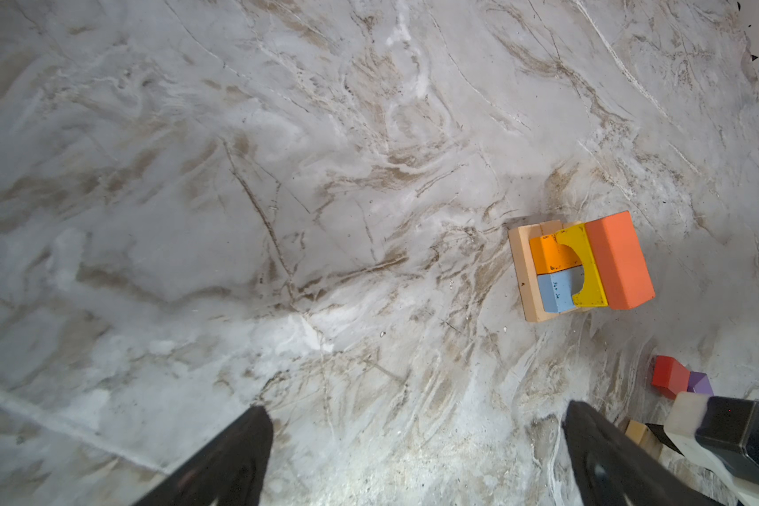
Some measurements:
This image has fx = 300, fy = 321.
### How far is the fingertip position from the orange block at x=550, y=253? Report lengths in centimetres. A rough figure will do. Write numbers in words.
Nineteen centimetres

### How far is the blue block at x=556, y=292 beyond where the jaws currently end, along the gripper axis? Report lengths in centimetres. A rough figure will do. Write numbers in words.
Thirteen centimetres

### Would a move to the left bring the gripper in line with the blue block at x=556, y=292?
No

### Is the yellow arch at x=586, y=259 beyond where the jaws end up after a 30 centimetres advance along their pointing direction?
No

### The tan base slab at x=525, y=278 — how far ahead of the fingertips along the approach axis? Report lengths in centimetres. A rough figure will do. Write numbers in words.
Fifteen centimetres

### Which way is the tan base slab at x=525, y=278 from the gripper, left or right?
Right

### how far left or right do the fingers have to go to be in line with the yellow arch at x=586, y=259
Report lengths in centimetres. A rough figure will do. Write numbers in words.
Right twelve centimetres

